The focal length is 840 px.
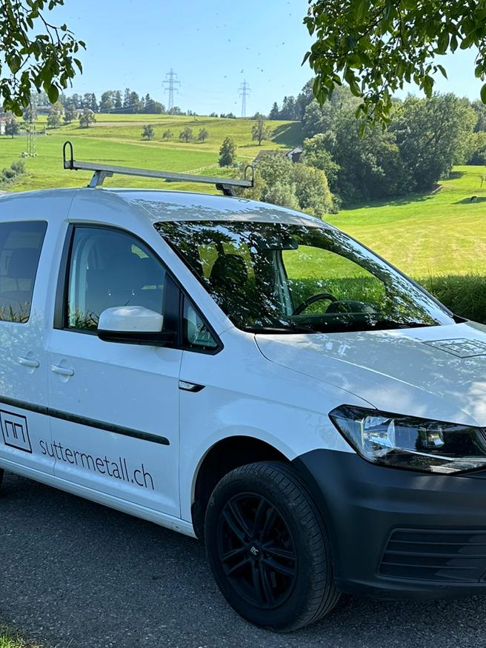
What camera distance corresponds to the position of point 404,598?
3303 millimetres

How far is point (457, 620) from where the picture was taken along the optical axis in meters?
3.75

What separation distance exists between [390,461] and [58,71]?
20.1 feet

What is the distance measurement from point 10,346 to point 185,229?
1.44 metres

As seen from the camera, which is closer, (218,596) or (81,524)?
(218,596)

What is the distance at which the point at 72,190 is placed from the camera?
5.01 m

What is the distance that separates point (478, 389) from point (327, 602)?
1.12 m

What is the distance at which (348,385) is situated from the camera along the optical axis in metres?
3.47

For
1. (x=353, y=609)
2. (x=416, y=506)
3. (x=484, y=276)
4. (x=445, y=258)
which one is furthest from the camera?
(x=445, y=258)

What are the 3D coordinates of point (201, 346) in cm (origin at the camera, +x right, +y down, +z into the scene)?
(-20, 11, 398)

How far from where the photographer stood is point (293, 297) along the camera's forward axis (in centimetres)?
448

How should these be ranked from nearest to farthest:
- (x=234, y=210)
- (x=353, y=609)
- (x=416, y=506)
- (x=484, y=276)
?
(x=416, y=506) → (x=353, y=609) → (x=234, y=210) → (x=484, y=276)

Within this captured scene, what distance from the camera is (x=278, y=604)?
3585mm

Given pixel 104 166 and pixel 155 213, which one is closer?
pixel 155 213

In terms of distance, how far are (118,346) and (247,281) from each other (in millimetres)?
754

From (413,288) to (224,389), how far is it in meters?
1.77

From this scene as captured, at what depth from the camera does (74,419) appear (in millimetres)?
4586

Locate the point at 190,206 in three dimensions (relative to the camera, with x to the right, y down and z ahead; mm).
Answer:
(-299, -655, 4817)

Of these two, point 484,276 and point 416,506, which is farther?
point 484,276

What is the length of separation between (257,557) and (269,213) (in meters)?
2.22

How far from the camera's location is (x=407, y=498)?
323 cm

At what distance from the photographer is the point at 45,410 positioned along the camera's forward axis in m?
4.81

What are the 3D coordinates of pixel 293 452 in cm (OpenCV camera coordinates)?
(21, 54, 348)
